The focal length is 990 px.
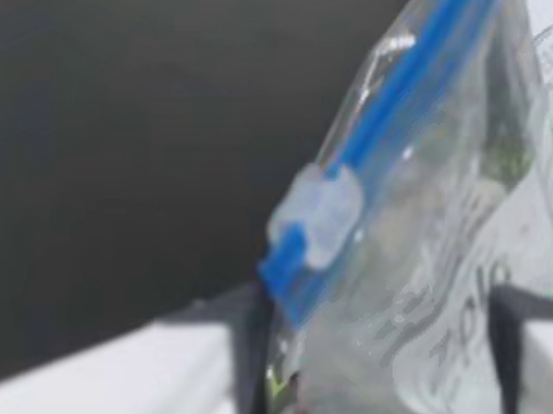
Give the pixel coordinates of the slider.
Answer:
(313, 217)

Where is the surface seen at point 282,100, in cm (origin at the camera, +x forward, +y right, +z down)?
(38.1, 0.3, -4.1)

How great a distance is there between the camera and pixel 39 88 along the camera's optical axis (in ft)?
1.259

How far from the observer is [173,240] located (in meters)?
0.336

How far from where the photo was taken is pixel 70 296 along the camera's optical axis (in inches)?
12.68

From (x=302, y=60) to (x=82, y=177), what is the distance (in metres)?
0.100

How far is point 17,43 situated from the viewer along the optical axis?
40.0cm

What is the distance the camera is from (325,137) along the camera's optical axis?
0.366 metres

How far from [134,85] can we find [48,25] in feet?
0.164

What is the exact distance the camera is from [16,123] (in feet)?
1.220

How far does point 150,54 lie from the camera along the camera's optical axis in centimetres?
39.6

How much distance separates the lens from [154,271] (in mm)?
328

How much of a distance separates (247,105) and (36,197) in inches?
3.35

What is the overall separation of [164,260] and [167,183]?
0.034 metres

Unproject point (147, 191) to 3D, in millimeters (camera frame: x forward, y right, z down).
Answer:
(351, -45, -5)
